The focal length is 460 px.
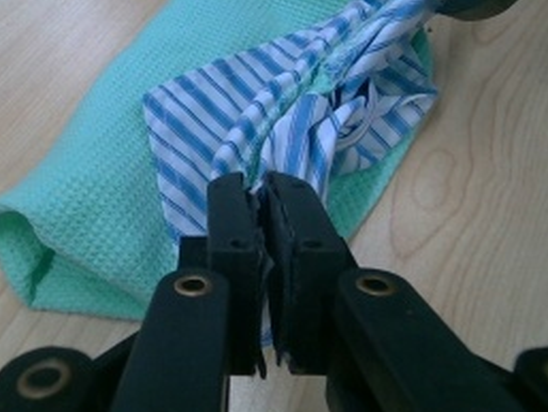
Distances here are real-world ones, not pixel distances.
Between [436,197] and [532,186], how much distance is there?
1.19 inches

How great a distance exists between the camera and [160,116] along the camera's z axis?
160mm

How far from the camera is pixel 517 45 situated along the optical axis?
19.2 cm

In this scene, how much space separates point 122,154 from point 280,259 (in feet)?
0.298

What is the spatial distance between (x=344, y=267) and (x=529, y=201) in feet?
0.366

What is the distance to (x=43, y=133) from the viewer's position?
18.7 cm

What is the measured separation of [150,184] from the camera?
0.153m

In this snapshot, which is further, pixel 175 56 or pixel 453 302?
pixel 175 56

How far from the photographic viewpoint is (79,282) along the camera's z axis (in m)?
0.153

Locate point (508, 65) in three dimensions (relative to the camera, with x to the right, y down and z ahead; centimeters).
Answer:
(8.8, -5.4, 18.8)

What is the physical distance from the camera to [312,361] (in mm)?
81

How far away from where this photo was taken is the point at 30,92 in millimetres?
198

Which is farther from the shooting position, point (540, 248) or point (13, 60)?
point (13, 60)

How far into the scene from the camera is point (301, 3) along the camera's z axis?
19.7 centimetres

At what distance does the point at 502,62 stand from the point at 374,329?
16.2cm

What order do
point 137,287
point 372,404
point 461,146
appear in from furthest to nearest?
point 461,146, point 137,287, point 372,404

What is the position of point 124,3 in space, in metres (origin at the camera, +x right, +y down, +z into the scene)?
(-0.075, -0.102, 0.220)

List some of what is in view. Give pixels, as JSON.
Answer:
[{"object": "striped cloth", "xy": [288, 112]}]
